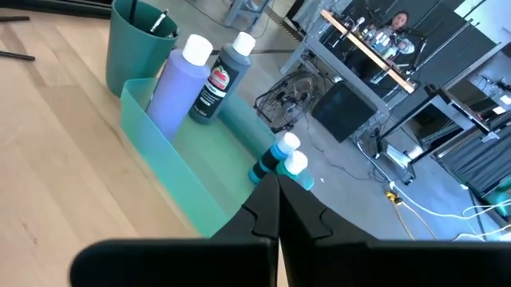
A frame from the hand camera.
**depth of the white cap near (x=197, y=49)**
~27.6 cm.

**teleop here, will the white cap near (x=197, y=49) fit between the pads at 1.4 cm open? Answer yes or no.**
No.

